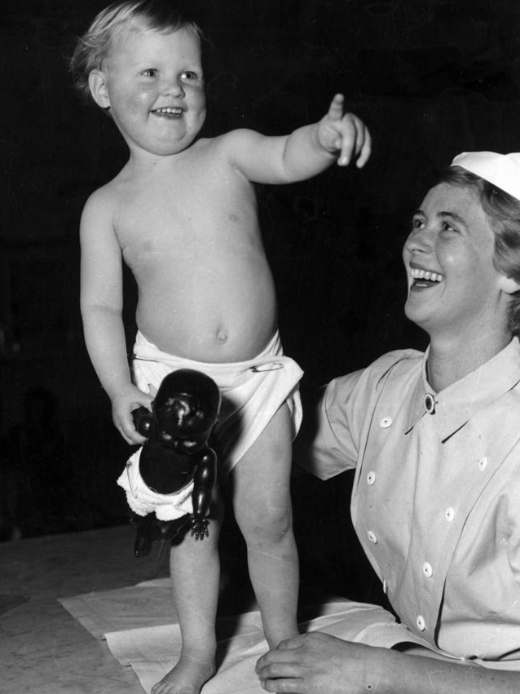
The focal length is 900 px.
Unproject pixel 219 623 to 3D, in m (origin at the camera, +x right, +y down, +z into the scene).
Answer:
(-0.05, 0.37, 1.22)

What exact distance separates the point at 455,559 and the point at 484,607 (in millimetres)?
56

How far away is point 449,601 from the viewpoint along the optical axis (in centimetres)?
96

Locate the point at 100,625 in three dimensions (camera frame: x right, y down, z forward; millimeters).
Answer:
(-215, 376, 1212)

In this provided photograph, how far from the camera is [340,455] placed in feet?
4.01

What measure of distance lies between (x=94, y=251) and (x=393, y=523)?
1.51 ft

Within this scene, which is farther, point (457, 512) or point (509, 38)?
point (509, 38)

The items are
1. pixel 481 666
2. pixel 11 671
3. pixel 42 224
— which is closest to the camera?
pixel 481 666

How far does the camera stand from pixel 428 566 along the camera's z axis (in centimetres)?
96

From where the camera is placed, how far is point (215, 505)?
1.03 meters

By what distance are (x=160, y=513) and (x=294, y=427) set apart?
225 mm

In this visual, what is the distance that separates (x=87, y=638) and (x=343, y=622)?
0.34 m

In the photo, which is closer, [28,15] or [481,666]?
[481,666]

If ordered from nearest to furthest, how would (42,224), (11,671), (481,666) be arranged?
(481,666)
(11,671)
(42,224)

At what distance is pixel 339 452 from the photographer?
3.99ft

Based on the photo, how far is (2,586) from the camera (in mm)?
1364

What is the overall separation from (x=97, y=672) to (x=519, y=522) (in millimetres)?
537

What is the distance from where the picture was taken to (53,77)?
113 centimetres

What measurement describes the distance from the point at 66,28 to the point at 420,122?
0.54 m

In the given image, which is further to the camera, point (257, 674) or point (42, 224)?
point (42, 224)

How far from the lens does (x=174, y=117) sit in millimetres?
948

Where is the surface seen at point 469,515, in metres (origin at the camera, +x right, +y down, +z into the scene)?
(0.22, 0.18, 0.94)

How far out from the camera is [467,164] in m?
1.00
